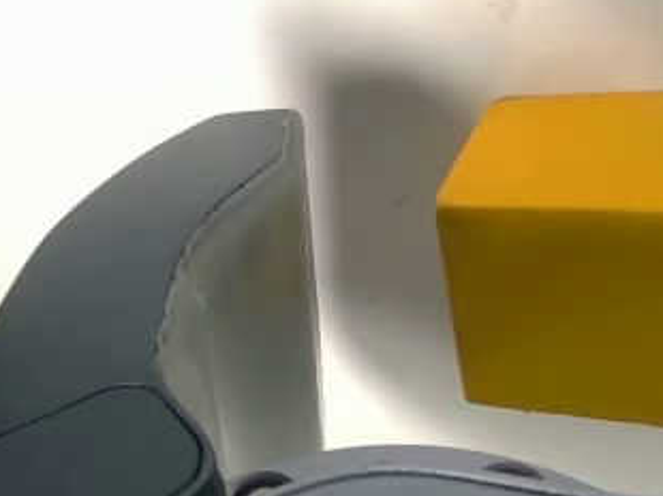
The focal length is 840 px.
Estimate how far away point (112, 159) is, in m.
0.21
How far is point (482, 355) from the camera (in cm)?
13.3
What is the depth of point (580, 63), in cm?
14.7
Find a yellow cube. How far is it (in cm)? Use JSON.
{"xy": [582, 204], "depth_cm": 11.6}
